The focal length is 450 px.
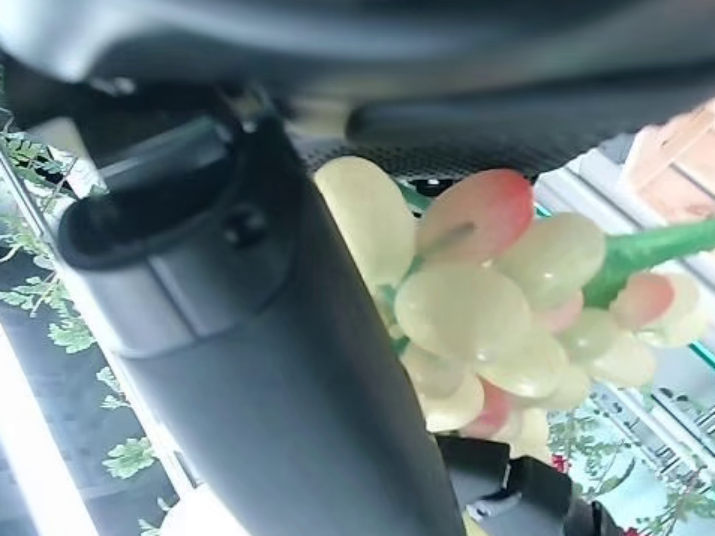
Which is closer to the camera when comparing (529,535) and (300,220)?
(300,220)

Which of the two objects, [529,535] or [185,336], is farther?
[529,535]

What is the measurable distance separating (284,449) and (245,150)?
4.5cm

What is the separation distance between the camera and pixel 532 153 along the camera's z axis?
81 mm

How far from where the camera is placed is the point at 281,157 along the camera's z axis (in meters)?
0.065

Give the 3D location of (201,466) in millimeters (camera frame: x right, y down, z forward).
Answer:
(-26, 33, 74)

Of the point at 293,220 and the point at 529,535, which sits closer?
the point at 293,220

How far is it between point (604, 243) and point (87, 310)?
0.381 feet

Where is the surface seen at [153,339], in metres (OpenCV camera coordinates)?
(-0.028, 0.010, 0.064)

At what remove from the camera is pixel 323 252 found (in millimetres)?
68

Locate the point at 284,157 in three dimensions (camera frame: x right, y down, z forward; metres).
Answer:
(-0.010, -0.015, 0.065)

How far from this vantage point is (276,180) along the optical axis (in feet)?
0.210

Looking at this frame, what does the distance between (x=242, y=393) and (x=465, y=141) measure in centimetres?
5.4

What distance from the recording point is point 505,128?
71 mm

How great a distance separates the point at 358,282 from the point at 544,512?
12.1cm

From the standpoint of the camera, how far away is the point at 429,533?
0.080m

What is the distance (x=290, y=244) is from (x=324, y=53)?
0.024 meters

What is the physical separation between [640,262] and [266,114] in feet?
0.361

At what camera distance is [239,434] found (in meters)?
0.068

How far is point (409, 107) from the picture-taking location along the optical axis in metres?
0.066

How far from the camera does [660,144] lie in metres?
0.568
